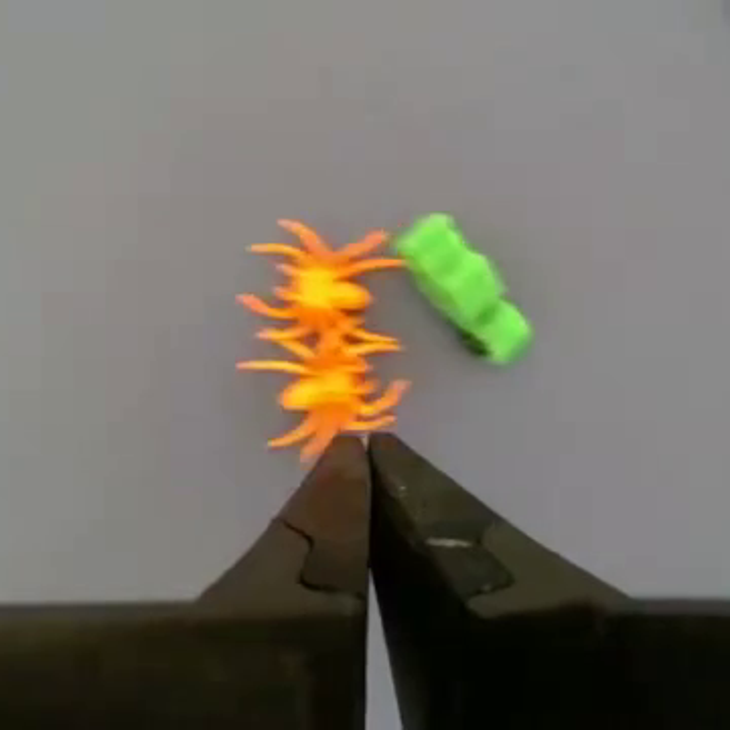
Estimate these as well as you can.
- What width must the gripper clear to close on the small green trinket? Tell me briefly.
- The physical width of the small green trinket comes out to 1.5 cm.
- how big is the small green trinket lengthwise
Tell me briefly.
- The span of the small green trinket along its longest direction is 3.7 cm.
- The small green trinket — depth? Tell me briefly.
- The estimated depth of the small green trinket from the camera is 13.5 cm.
